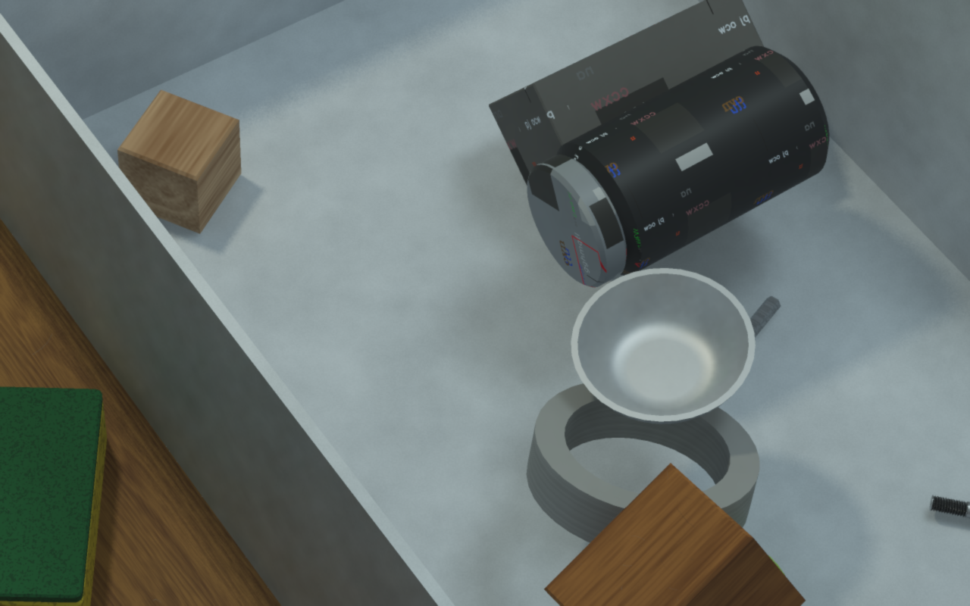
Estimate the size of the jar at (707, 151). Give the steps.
Real span: about 14.9 cm
Edges: (542, 238), (817, 95)
Span in pixels = sqrt((817 - 542)^2 + (238 - 95)^2) = 310 px
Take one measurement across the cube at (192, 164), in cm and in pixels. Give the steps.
Real span: about 6.0 cm
Edges: (134, 125), (229, 189)
Span in pixels = sqrt((229 - 134)^2 + (189 - 125)^2) = 115 px
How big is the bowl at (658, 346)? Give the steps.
Real span: about 8.3 cm
Edges: (571, 346), (755, 346)
Span in pixels = 755 - 571 = 184 px
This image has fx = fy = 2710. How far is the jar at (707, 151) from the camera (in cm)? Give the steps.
Distance = focal length * real span / span in pixels = 2710 * 14.9 / 310 = 130.3 cm
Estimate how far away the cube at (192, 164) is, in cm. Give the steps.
Distance = focal length * real span / span in pixels = 2710 * 6.0 / 115 = 141.4 cm
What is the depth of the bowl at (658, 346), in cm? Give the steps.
Distance = focal length * real span / span in pixels = 2710 * 8.3 / 184 = 122.2 cm
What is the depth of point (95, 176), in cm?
120.4
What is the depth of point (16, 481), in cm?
124.3
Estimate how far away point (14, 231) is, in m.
1.37
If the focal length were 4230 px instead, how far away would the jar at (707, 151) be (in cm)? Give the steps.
Distance = focal length * real span / span in pixels = 4230 * 14.9 / 310 = 203.3 cm
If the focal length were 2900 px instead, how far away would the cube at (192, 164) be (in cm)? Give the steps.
Distance = focal length * real span / span in pixels = 2900 * 6.0 / 115 = 151.3 cm
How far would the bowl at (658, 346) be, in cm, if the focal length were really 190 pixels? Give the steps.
Distance = focal length * real span / span in pixels = 190 * 8.3 / 184 = 8.6 cm
